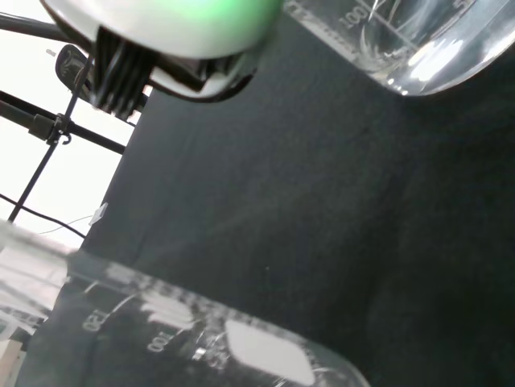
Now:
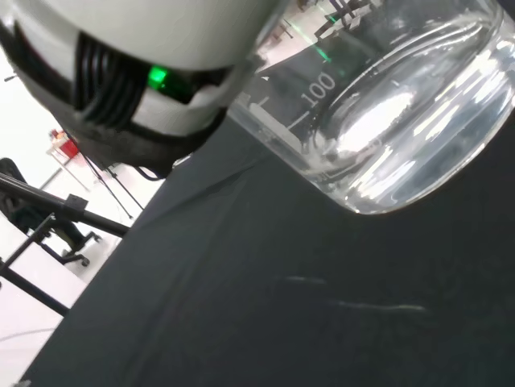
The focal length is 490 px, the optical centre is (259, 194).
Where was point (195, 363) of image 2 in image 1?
[228, 122]
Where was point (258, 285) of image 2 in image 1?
[283, 24]
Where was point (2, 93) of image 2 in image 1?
out of view
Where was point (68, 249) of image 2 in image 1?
hidden
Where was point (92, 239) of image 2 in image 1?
hidden
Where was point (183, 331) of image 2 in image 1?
[217, 103]
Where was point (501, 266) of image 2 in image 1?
out of view
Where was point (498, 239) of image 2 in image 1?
out of view
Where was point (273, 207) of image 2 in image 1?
out of view
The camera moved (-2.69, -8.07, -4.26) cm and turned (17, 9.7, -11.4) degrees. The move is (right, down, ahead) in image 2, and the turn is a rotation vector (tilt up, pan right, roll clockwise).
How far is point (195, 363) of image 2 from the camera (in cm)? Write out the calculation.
Same point in image 1: (228, 122)
Lens distortion: small
With the camera's turn undone = (228, 122) rotated by (-17, -9.7, 11.4) degrees = (144, 255)
Shift in y = 255 - 363 = -108 px
Pixels from centre = 255 - 194 = 61 px
Depth = (focal length · move down - pixels from centre · move ahead) / shift = (490 · (-8.07) - 61 · (-4.26)) / (-108) = (-3954.3 - (-259.86)) / (-108) = -3694.44 / (-108) = 34.2 cm
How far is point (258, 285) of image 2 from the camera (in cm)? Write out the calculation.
Same point in image 1: (283, 24)
Lens distortion: small
With the camera's turn undone = (283, 24) rotated by (-17, -9.7, 11.4) degrees = (218, 175)
Shift in y = 175 - 285 = -110 px
Pixels from centre = 175 - 194 = -19 px
Depth = (focal length · move down - pixels from centre · move ahead) / shift = (490 · (-8.07) - (-19) · (-4.26)) / (-110) = (-3954.3 - 80.94) / (-110) = -4035.24 / (-110) = 36.7 cm
